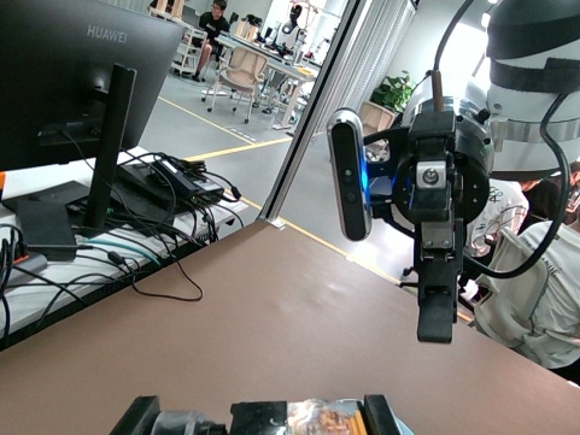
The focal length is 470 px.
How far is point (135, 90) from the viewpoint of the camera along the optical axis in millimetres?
1044

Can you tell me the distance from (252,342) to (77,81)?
1.889 feet

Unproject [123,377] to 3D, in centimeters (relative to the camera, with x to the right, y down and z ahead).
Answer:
(-23.5, 22.7, 64.8)

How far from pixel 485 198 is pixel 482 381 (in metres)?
0.871

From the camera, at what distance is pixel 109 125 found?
0.910m

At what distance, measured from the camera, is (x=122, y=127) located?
0.920 metres

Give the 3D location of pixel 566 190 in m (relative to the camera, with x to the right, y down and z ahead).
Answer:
(0.217, -0.021, 0.365)

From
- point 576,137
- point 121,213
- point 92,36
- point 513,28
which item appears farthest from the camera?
point 121,213

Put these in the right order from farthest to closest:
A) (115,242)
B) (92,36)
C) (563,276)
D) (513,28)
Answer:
(563,276) > (115,242) > (92,36) > (513,28)

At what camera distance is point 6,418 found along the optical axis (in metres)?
0.526

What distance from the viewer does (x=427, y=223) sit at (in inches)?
12.38

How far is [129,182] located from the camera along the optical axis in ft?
3.823

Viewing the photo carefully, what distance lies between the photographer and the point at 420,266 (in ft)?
1.119

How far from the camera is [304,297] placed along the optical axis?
42.01 inches

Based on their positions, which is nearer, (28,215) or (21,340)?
(21,340)

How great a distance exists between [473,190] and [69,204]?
0.892 metres

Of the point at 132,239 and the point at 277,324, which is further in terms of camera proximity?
the point at 132,239

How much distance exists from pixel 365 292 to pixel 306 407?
1.102 metres

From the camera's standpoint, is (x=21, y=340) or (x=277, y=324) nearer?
(x=21, y=340)

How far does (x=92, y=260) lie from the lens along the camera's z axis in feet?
2.859

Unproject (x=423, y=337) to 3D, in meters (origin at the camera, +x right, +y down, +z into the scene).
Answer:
(0.092, 0.083, 0.316)

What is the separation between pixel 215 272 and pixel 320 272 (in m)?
0.321

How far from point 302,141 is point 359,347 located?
1.985ft
